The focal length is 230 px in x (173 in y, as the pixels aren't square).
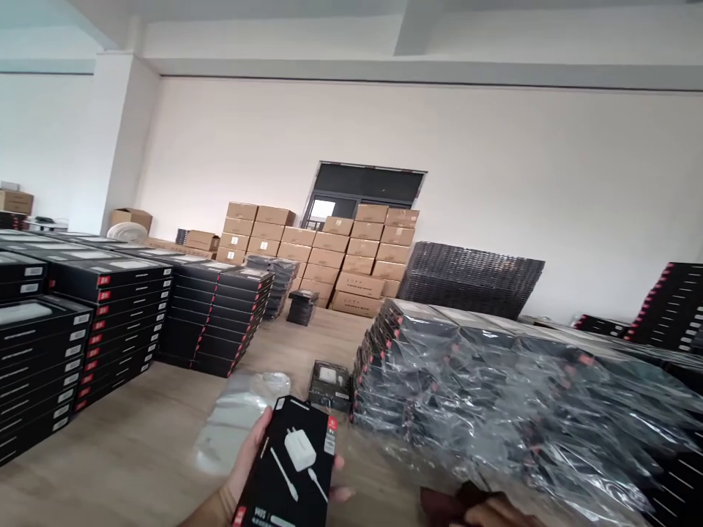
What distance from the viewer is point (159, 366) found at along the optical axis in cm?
48.3

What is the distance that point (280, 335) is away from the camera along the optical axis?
2.730 ft

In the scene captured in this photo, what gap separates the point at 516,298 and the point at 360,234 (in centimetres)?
168.1

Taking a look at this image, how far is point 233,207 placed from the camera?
233.9cm

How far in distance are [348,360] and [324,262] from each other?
1.75m

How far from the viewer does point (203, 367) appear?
0.51 meters

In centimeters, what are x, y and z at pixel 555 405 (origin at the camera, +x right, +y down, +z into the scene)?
(32.0, 30.7, 49.0)

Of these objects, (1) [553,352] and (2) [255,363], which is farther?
(2) [255,363]

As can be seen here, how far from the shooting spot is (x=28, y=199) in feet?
7.85

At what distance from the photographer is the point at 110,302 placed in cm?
29.9

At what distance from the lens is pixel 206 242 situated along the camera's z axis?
9.256 feet

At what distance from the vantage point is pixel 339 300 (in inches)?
86.60

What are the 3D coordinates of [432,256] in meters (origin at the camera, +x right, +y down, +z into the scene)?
(0.803, -0.109, 2.747)

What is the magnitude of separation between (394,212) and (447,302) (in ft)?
4.04

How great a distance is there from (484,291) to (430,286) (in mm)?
487

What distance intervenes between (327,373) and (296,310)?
40.4cm

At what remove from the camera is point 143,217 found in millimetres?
2641

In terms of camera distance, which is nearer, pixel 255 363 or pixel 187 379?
pixel 187 379

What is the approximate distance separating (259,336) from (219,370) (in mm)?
265

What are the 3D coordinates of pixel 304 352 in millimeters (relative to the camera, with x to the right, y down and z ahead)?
(-155, 381, 747)
